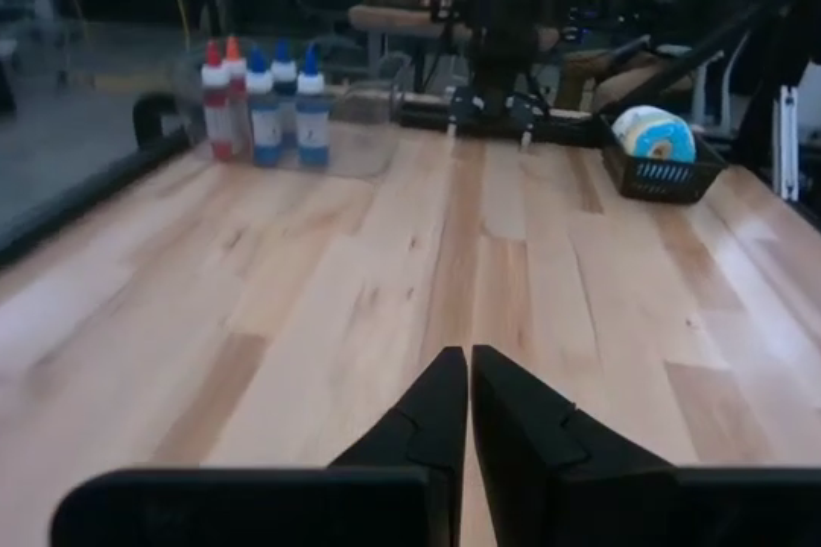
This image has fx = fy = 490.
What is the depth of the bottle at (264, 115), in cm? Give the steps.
Physical span ~ 12.6 cm
Opposite edges: (259, 48), (269, 166)
Span in the image = sqrt((269 - 259)**2 + (166 - 48)**2) = 118 px
Distance = focal length * physical span / span in the image = 490 * 12.6 / 118 = 52.3 cm
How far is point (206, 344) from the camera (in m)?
0.322
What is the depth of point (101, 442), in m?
0.256
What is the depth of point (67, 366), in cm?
29.7
